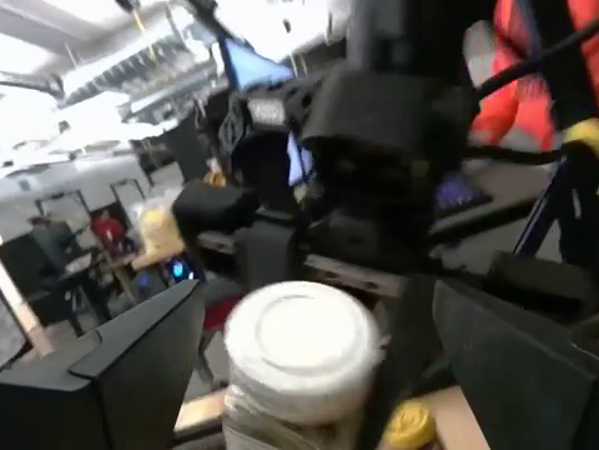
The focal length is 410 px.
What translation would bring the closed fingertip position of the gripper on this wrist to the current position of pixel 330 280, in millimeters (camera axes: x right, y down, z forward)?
(8, 6, 85)

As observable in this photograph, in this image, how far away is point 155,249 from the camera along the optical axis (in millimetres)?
2174

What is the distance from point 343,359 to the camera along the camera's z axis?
11.9cm

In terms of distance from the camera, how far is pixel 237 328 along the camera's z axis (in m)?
0.124

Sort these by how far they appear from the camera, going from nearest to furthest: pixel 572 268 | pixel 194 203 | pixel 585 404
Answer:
pixel 585 404, pixel 572 268, pixel 194 203

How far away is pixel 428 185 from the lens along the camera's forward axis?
0.171m

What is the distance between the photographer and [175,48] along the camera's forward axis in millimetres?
3859

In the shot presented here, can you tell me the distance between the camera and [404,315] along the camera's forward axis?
159mm

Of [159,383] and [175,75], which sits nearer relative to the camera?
[159,383]

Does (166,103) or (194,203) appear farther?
(166,103)

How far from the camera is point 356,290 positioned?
193 millimetres

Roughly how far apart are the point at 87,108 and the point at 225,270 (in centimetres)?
457.1

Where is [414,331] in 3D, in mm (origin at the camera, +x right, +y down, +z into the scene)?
(44, 41, 156)

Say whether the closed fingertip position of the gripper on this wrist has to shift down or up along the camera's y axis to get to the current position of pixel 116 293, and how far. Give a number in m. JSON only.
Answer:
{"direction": "down", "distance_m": 0.662}

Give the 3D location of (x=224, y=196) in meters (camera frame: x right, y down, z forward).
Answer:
(-0.038, -0.014, 0.203)

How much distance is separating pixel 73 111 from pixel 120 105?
19.07 inches

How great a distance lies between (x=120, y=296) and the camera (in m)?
3.979

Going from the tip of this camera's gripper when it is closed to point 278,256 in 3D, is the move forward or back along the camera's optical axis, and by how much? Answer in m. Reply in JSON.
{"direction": "forward", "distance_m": 0.070}

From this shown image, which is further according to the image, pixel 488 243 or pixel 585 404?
pixel 488 243

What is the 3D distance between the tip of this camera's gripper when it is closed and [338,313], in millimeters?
25

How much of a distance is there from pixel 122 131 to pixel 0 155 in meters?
1.274

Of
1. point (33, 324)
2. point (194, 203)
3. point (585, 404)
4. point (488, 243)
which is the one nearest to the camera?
point (585, 404)

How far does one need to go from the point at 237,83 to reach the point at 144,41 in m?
3.341

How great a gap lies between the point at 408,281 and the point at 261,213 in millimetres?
79

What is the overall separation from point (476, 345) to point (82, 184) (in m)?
4.901

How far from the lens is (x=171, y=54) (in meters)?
3.907

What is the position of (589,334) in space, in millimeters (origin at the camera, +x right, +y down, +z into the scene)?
(368, 139, 520)
